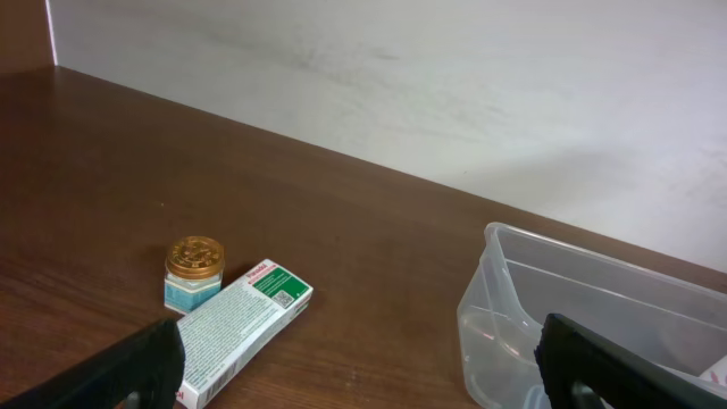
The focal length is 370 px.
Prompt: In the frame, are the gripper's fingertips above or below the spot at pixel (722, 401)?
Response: In the frame, the gripper's fingertips are above the spot at pixel (722, 401).

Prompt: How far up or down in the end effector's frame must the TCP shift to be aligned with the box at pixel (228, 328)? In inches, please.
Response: The TCP, moving up or down in the gripper frame to center on the box at pixel (228, 328), needs to go 4.4 in down.

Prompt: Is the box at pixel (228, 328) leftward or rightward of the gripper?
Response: Horizontally, the box at pixel (228, 328) is offset from the gripper to the left.

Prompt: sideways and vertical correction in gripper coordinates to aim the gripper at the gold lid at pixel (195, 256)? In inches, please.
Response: The sideways and vertical offset from the gripper's axis to the gold lid at pixel (195, 256) is 4.8 in to the left and 3.1 in down.

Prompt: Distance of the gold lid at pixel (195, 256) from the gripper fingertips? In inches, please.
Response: The gold lid at pixel (195, 256) sits 8.2 in from the gripper's fingertips.

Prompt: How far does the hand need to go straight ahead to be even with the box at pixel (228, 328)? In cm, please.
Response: Depth-wise, along the approach, the box at pixel (228, 328) lies in front of the fingers by 11.5 cm.

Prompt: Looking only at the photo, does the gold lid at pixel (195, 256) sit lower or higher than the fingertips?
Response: The gold lid at pixel (195, 256) is higher in the photo.

